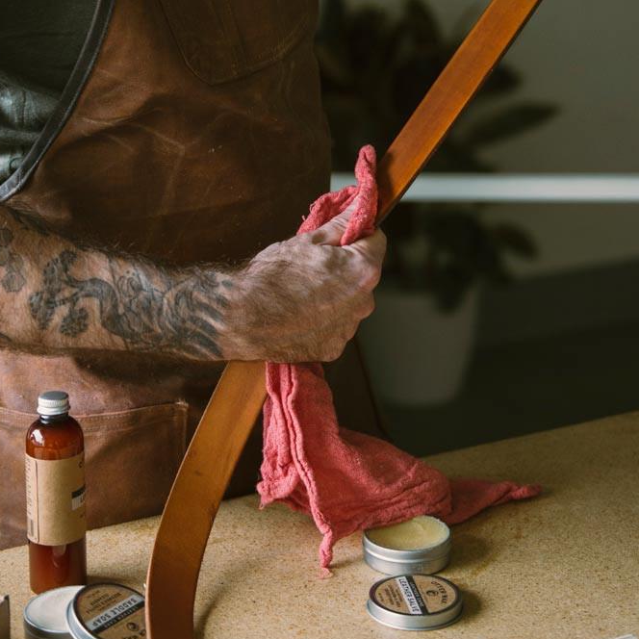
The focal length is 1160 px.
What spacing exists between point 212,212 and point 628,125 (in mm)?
3384

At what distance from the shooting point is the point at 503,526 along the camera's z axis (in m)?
1.27

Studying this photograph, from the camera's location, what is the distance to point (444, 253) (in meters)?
4.04

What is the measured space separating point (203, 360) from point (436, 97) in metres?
0.38

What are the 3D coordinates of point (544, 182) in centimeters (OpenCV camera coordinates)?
(84, -51, 432)

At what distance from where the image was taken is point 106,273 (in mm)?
1148

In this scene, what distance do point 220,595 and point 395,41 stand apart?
2.85 metres

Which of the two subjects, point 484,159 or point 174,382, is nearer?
point 174,382

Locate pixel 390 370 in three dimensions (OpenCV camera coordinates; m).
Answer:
(0.24, 0.18, 3.99)

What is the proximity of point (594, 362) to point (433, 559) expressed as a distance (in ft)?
10.9

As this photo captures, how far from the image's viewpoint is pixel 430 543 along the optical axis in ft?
3.89

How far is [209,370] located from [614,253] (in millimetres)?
3515

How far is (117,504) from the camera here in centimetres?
133

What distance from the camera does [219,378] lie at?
130 cm

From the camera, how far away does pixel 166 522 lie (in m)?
1.14

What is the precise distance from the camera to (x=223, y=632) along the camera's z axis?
1.07 meters

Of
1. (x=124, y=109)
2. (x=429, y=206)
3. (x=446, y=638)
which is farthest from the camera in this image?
(x=429, y=206)

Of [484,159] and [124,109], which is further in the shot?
[484,159]

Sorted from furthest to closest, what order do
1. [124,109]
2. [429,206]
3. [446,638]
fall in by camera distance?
[429,206], [124,109], [446,638]

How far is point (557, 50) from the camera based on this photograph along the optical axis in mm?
4167

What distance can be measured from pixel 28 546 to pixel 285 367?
322 mm

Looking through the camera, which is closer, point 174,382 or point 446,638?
point 446,638

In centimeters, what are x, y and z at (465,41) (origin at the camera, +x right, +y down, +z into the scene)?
(16, -31, 129)
